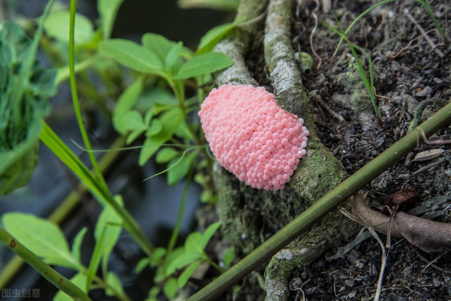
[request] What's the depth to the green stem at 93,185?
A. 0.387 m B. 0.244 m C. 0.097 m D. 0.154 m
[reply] B
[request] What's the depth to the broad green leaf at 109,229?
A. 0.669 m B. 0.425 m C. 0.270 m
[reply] C
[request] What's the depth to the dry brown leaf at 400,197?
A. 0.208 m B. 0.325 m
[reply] A
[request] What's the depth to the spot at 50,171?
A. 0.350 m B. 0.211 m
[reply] A
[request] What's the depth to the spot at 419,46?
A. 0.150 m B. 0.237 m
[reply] B
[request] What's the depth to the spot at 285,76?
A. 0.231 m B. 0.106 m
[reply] A
